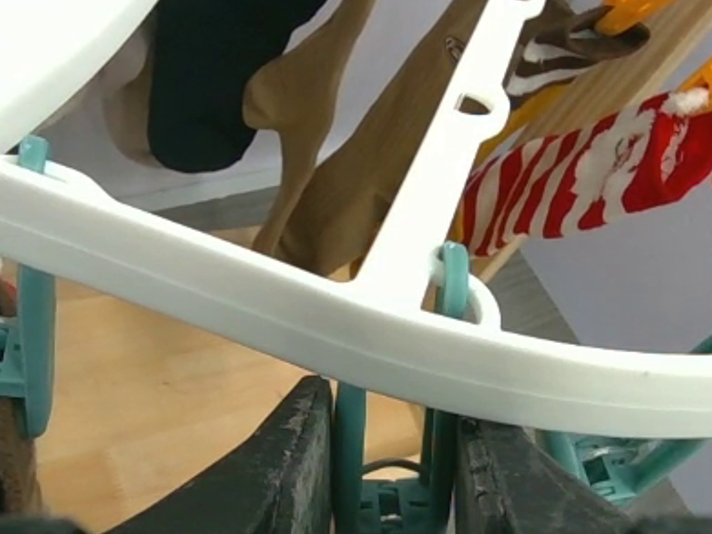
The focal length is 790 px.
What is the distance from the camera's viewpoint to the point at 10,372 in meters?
0.150

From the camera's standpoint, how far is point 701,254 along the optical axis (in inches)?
26.81

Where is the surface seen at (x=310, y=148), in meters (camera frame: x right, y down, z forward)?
(-0.028, -0.075, 0.511)

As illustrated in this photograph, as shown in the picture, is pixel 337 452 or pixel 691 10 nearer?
pixel 337 452

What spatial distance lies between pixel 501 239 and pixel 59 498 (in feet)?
1.124

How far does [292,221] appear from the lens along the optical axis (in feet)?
1.920

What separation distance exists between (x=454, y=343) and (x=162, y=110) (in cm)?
44.1

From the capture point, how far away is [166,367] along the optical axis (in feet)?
2.019

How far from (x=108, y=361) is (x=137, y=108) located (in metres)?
0.199

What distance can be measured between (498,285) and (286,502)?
29.05 inches

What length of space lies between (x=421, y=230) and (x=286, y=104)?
390mm

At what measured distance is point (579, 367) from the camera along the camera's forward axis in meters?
0.109

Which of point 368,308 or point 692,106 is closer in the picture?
point 368,308

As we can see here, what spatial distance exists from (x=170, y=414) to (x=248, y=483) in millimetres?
525

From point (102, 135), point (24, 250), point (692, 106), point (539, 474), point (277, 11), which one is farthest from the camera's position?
point (102, 135)

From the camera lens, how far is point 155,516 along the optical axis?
0.273 feet

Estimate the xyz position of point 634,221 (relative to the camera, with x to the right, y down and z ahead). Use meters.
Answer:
(0.263, -0.043, 0.730)

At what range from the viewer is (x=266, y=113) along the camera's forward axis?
52.4cm

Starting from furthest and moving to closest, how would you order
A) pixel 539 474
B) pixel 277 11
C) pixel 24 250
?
pixel 277 11 → pixel 24 250 → pixel 539 474

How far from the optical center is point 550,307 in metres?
0.817

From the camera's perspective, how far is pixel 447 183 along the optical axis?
14.4cm

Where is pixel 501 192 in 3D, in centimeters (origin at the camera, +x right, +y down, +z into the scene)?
(8.6, -4.4, 46.2)

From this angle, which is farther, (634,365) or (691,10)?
(691,10)
